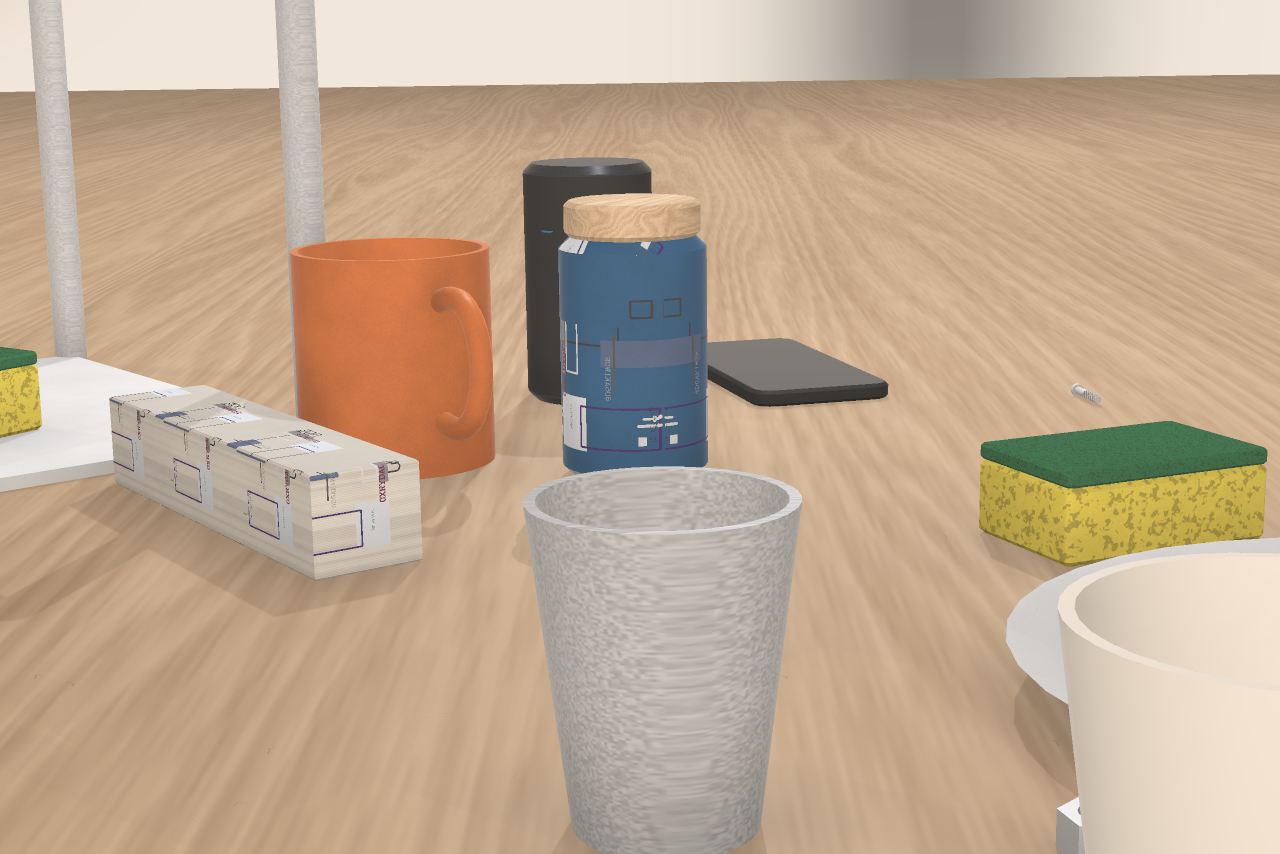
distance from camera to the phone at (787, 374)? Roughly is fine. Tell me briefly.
I'd estimate 1057 mm.
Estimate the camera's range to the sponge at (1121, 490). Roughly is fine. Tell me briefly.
It's 723 mm away.
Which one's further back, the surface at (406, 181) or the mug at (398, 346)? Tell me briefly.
I think the surface at (406, 181).
